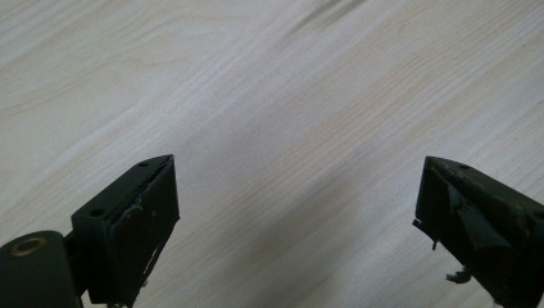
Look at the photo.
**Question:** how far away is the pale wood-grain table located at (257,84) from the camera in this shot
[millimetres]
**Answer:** 144

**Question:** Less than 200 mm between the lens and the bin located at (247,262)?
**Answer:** not in view

